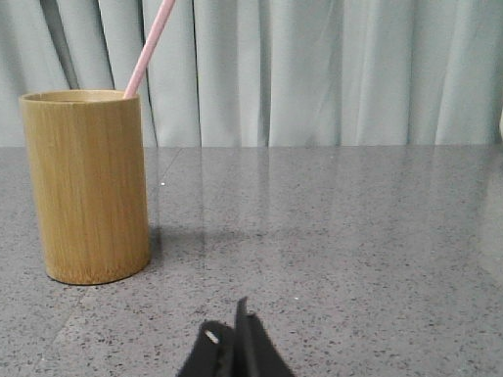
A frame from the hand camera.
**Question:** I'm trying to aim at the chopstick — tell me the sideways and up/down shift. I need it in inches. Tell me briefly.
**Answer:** Just 2.1 in to the left and 2.7 in up.

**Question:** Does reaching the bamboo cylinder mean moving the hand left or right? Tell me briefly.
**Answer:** I'd say left.

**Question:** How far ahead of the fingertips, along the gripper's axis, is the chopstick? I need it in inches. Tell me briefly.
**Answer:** 9.9 in forward.

